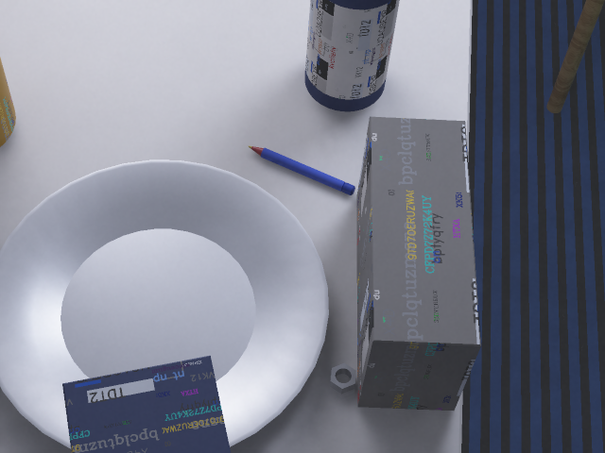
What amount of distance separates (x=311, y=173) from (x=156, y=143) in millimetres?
118

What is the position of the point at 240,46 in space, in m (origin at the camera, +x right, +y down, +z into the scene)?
(-0.049, -0.142, 0.881)

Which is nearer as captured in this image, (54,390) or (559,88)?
(54,390)

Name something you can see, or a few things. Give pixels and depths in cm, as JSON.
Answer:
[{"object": "box", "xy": [415, 266], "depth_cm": 66.9}, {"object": "pen", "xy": [304, 170], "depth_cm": 81.2}]

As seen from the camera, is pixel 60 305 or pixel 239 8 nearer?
pixel 60 305

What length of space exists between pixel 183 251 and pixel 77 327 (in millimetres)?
90

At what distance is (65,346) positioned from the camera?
2.401 ft

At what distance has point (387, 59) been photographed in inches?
32.49

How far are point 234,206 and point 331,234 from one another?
71 mm

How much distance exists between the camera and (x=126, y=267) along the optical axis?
76.6 cm

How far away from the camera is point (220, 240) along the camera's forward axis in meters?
0.779

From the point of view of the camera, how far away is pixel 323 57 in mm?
809

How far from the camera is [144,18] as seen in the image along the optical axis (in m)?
0.892

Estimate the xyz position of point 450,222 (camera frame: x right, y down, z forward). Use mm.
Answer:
(91, -3, 687)

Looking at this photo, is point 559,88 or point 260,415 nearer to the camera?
point 260,415

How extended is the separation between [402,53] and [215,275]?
250 millimetres

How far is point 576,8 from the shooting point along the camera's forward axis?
218.6 centimetres

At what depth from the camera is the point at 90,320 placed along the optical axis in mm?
743
